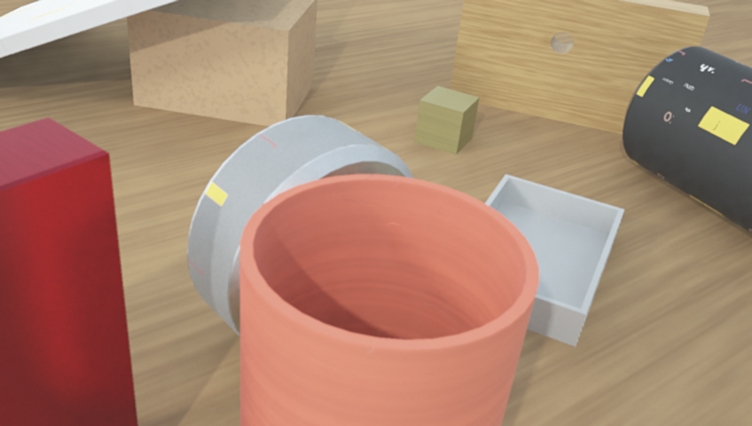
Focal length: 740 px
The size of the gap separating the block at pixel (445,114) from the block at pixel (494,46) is 5.1cm.
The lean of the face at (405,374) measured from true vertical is 0 degrees.
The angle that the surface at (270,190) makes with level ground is 35 degrees.
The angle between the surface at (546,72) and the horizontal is 90 degrees.
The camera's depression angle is 32 degrees.
